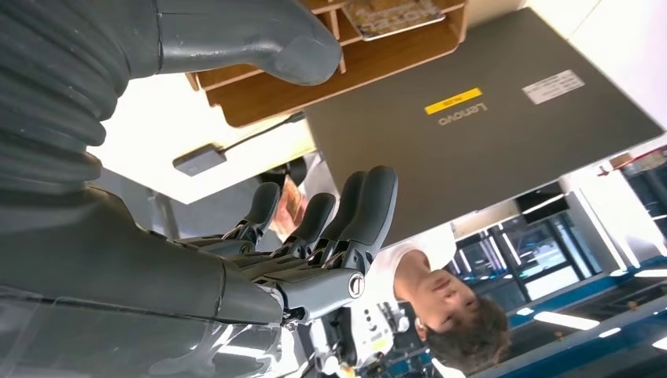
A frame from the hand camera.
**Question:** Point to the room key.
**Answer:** No room key in this image.

**Question:** From this vantage point, how far off is the spot at pixel (339, 143), in inches?
**Answer:** 16.5 in.

**Question:** Depth reading at the laptop seen at (488, 134), in inches?
**Answer:** 15.6 in.

